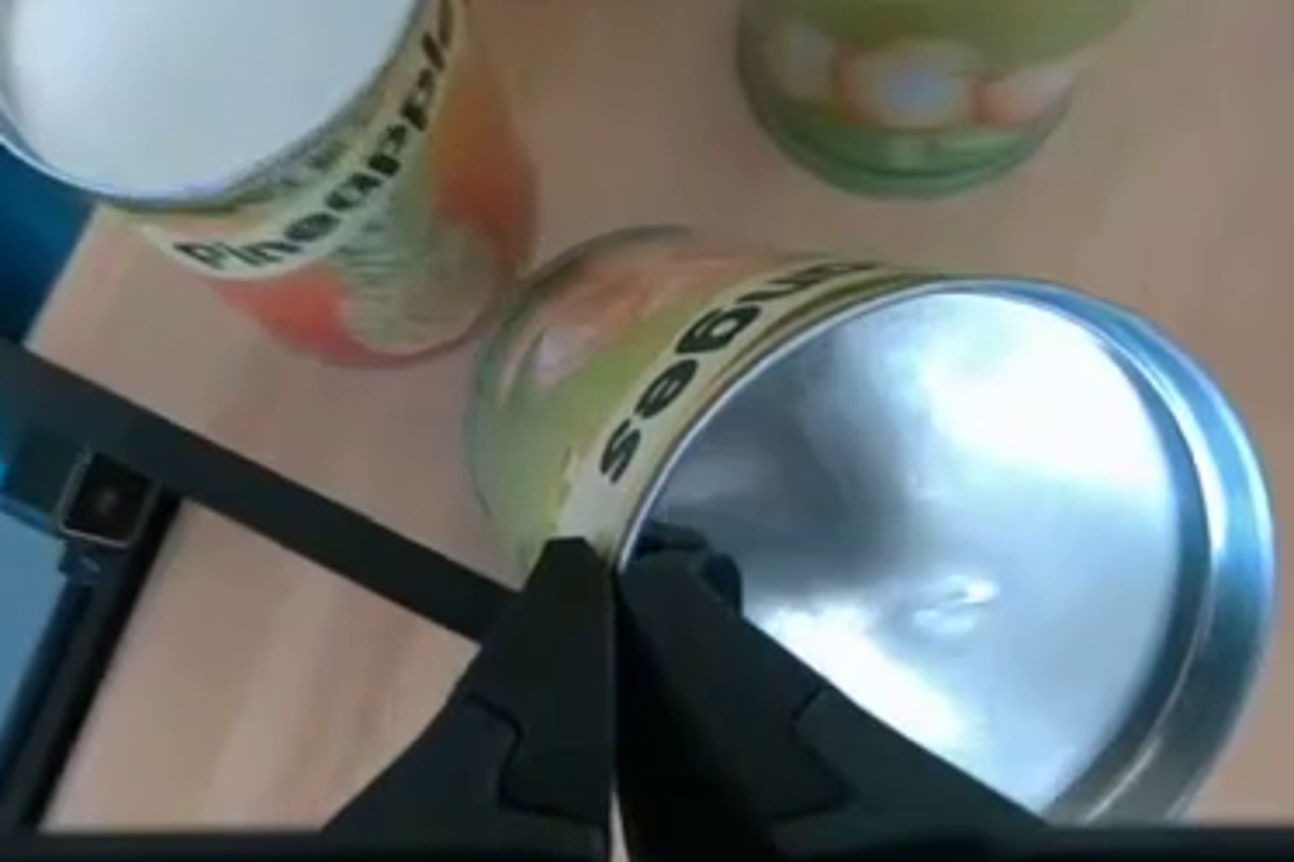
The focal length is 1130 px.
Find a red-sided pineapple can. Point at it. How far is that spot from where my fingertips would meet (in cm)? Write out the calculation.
Where the fingertips would meet: at (604, 610), depth ≈ 10.9 cm
Red-sided pineapple can: at (212, 46), depth ≈ 14.3 cm
Ahead = object depth - fingertip depth = 14.3 - 10.9 = 3.4 cm
Right of the fingertips ≈ -4.7 cm
Down from the fingertips ≈ -6.6 cm
Straight-line distance = sqrt(ahead^2 + right^2 + down^2) = sqrt(3.4^2 + (-4.7)^2 + (-6.6)^2) = 8.8 cm
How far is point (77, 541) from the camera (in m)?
0.36
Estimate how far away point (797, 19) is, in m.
0.18
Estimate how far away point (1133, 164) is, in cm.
35.6
